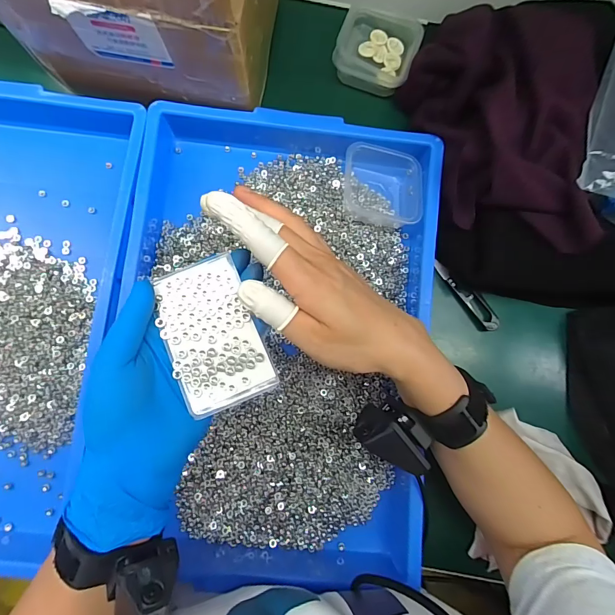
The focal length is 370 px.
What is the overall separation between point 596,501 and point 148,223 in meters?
0.511

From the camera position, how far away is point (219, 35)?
283 millimetres

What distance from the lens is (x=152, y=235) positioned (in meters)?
0.381

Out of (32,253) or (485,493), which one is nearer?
(485,493)

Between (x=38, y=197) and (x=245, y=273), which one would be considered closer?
(x=245, y=273)

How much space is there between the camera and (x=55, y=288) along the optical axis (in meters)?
0.368

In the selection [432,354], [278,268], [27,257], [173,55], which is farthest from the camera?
[27,257]

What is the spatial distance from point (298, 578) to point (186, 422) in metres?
0.204

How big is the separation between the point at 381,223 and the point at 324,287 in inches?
7.96

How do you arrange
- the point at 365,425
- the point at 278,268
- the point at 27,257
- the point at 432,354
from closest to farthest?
the point at 278,268 < the point at 432,354 < the point at 365,425 < the point at 27,257

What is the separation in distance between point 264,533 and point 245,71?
0.418 m

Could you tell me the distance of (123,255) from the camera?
341mm

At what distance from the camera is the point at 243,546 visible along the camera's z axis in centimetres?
34.7

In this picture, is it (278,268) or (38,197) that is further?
(38,197)

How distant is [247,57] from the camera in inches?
12.77

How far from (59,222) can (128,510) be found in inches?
11.82

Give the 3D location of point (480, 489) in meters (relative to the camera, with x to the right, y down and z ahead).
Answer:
(0.134, 0.142, 0.290)

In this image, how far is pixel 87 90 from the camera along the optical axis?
1.252 feet

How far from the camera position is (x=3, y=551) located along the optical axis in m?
0.335

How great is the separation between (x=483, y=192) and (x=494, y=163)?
0.089 feet

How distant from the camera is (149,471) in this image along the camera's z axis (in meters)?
0.219

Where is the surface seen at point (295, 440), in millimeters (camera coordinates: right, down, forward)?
(-11, 127, 354)

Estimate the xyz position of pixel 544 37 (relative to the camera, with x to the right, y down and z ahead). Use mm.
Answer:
(217, -247, 341)
